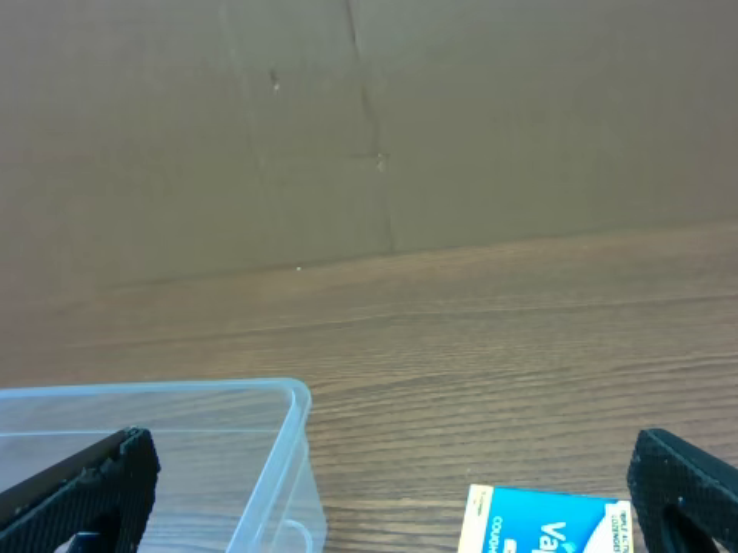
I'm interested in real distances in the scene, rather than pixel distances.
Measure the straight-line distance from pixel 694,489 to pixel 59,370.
about 60.6 centimetres

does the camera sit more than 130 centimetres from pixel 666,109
nope

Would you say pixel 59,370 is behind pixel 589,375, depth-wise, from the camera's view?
yep

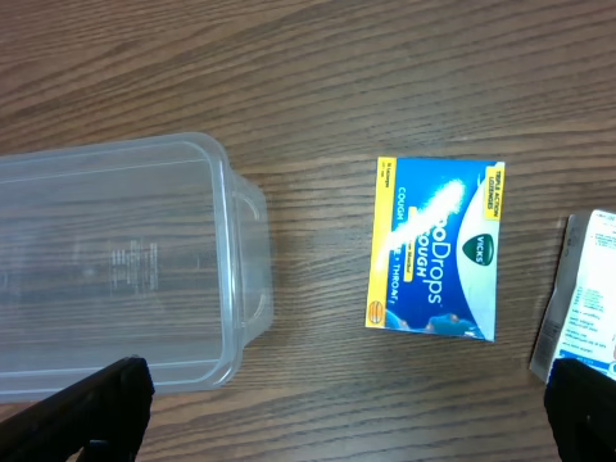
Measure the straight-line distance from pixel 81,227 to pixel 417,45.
about 29.8 centimetres

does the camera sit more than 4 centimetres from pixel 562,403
yep

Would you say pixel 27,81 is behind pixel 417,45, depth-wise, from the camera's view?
yep

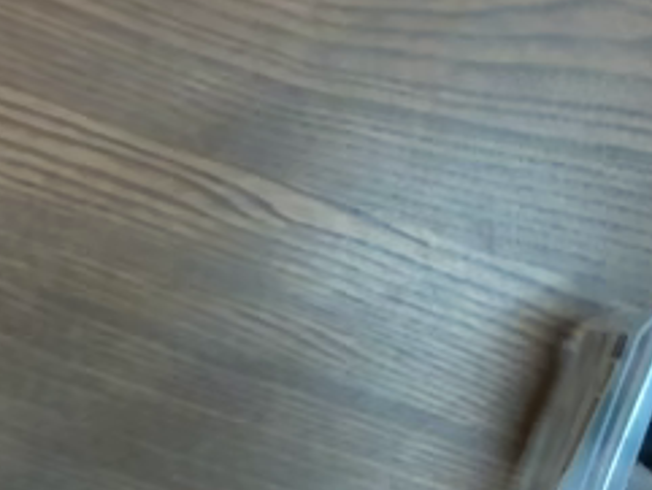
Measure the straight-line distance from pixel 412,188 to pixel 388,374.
about 8.0 centimetres

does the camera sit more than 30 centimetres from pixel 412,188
yep

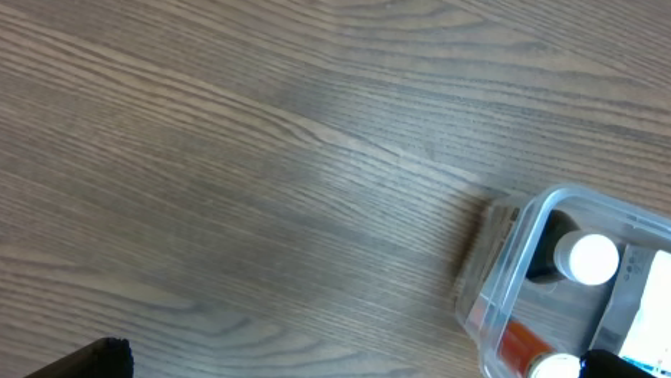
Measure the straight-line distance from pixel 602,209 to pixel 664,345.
about 14.4 centimetres

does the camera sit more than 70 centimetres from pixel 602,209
nope

